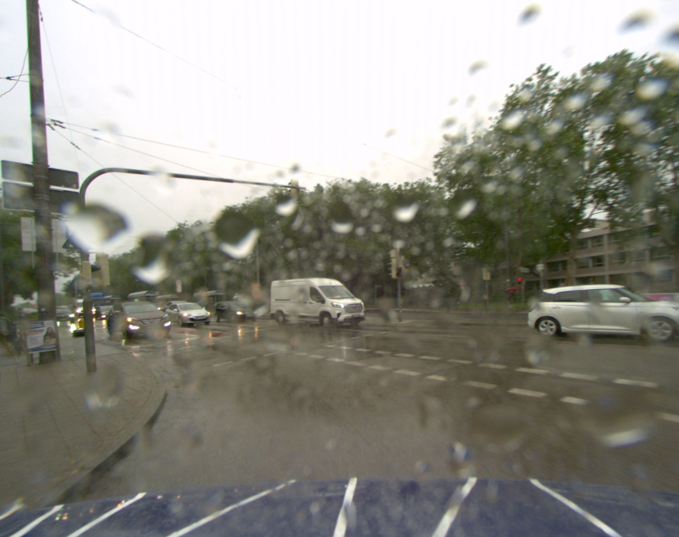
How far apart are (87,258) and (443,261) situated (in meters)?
69.8

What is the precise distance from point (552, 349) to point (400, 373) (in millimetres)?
4564

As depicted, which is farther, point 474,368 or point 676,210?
point 676,210

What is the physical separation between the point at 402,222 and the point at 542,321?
1981 inches

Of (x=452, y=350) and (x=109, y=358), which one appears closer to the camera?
(x=452, y=350)

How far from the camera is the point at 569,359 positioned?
9.30 m

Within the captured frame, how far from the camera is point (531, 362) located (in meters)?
9.88

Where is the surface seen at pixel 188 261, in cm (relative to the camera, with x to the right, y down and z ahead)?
(-3193, -132, 7736)

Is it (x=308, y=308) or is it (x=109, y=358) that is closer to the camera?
(x=109, y=358)

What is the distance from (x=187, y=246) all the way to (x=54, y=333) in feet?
240

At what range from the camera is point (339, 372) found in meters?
7.49

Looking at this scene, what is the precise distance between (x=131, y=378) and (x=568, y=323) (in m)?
11.4

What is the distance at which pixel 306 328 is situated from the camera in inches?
675

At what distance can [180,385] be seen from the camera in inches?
293

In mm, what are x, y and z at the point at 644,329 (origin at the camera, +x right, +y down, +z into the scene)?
(7652, 1507, 8373)

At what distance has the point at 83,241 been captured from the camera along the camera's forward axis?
911cm

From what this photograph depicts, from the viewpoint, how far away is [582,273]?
55.9 meters

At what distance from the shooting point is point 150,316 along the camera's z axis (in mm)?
16857

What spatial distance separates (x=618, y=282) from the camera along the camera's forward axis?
50.6 meters

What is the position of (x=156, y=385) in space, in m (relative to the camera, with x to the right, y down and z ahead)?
(-3.83, 2.48, 7.42)

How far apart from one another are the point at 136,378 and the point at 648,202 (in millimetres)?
39536

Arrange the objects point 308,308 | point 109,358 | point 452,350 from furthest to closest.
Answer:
point 308,308 > point 109,358 > point 452,350

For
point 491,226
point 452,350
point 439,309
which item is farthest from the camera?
point 491,226
